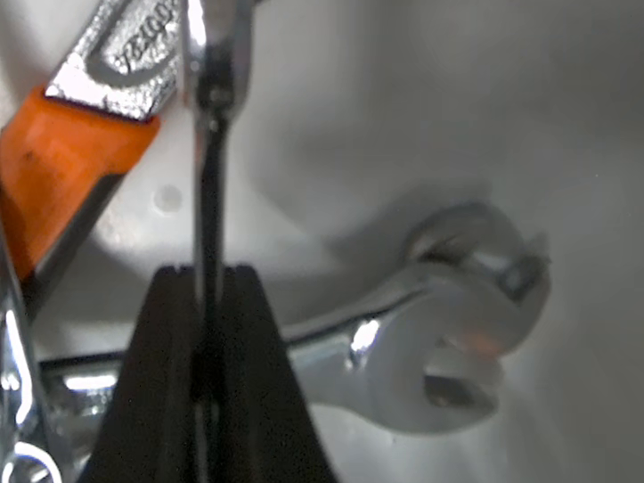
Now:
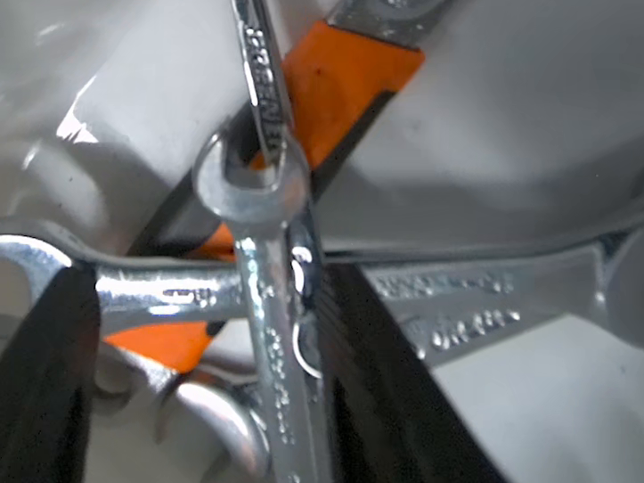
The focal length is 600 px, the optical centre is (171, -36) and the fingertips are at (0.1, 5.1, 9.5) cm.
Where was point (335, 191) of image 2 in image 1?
[74, 285]
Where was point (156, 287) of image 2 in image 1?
out of view
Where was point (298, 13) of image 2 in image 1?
[19, 75]
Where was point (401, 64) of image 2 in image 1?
[129, 141]
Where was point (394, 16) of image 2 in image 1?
[120, 83]
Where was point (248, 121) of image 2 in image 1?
out of view
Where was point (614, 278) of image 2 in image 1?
[369, 363]
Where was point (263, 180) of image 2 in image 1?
out of view
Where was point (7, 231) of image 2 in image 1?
out of view
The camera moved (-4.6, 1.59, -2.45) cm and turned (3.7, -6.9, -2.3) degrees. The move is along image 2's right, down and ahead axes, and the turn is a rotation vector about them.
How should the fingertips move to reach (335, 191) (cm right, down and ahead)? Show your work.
In image 1: (74, 285)
Lens distortion: small
With the camera's turn undone = (74, 285) rotated by (-3.7, 6.9, 2.3) degrees = (131, 329)
Parallax in x = 131 - 335 = -204 px
Pixels from centre = 131 - 171 = -40 px
Depth = (focal length × move right - pixels from centre × move ahead) / parallax = (600 × (-4.6) - (-40) × (-2.45)) / (-204) = (-2760 - 98) / (-204) = -2858 / (-204) = 14.0 cm
Right of the camera ≈ 3.8 cm
Down from the camera ≈ 4.9 cm
From the fingertips = (right, down, depth) - fingertips = (3.8, 4.9, 14.0) - (0.1, 5.1, 9.5) = (3.7, -0.2, 4.5) cm
If I closed now, would that point be between the fingertips? no
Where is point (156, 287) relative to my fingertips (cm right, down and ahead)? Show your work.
In image 1: out of view, so can't triangulate
Depth by eye ≈ 12.8 cm
Right of the camera ≈ -0.3 cm
Down from the camera ≈ 6.4 cm
From the fingertips = (right, down, depth) - fingertips = (-0.3, 6.4, 12.8) - (0.1, 5.1, 9.5) = (-0.4, 1.3, 3.3) cm
If I closed now, would that point be between the fingertips? no
